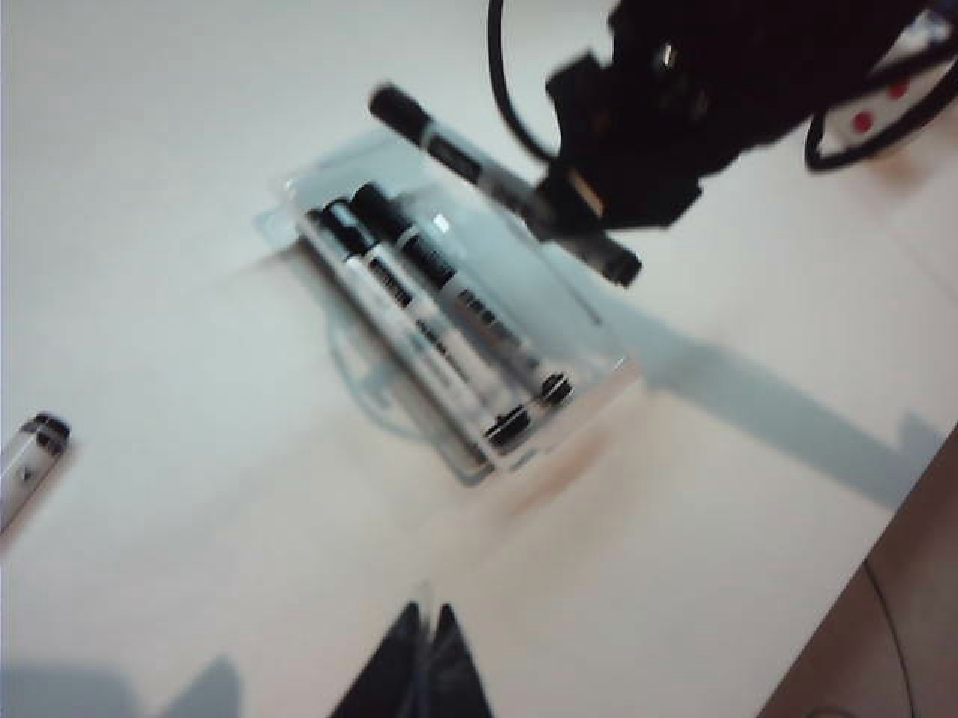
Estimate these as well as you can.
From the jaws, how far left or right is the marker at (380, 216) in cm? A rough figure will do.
left 5
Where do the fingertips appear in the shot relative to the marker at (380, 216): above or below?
below
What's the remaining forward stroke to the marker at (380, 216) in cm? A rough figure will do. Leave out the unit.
26
